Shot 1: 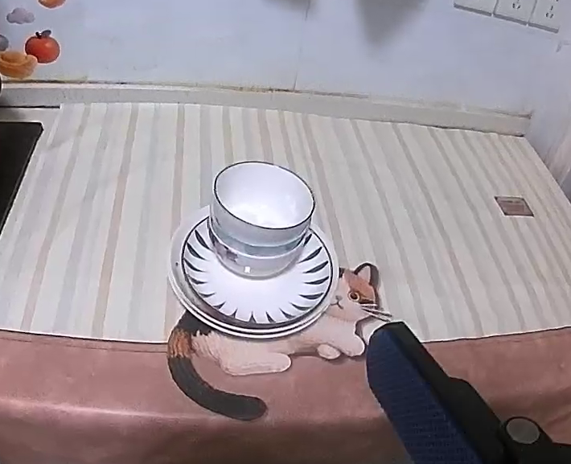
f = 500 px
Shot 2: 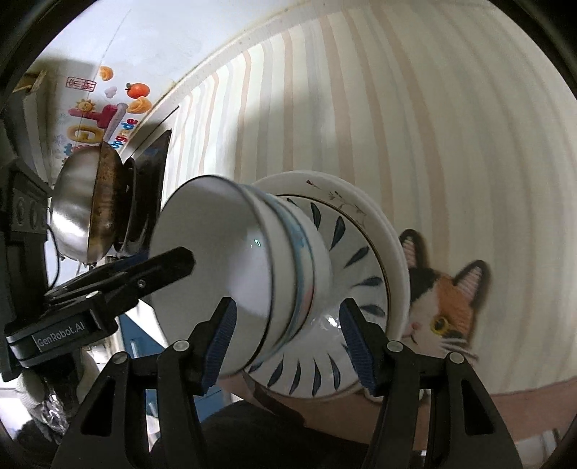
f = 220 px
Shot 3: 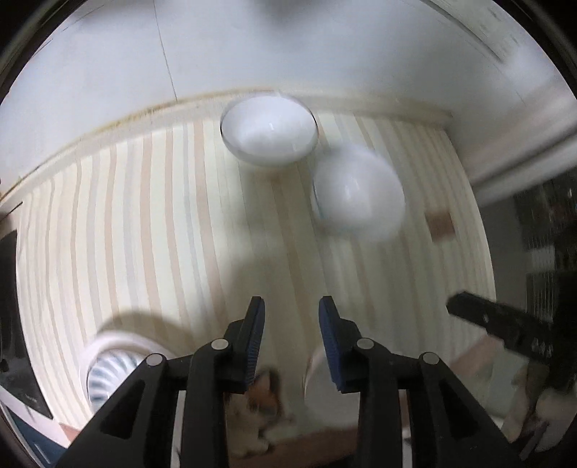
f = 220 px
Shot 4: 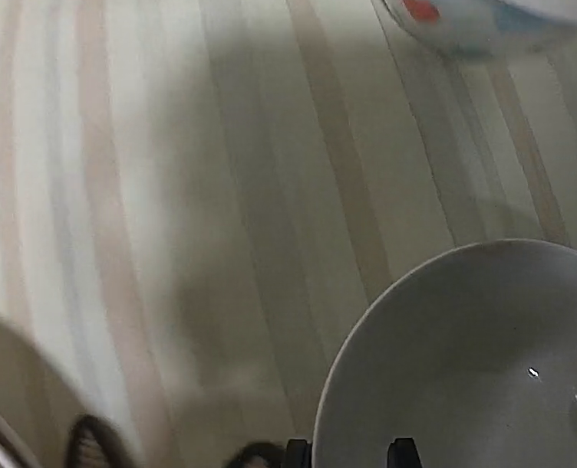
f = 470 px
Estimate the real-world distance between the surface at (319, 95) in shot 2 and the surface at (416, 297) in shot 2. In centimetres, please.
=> 21.8 centimetres.
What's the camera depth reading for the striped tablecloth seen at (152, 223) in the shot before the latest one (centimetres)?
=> 24.7 centimetres.
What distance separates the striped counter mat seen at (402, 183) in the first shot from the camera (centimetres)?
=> 80.2 centimetres.
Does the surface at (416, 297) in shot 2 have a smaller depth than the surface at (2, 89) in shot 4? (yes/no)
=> Yes.
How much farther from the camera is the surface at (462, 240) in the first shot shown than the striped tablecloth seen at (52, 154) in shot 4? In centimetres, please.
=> 55.5 centimetres.
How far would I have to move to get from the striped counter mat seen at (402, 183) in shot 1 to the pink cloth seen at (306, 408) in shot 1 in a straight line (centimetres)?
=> 42.7 centimetres.
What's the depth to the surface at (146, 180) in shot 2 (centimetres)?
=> 40.3 centimetres.
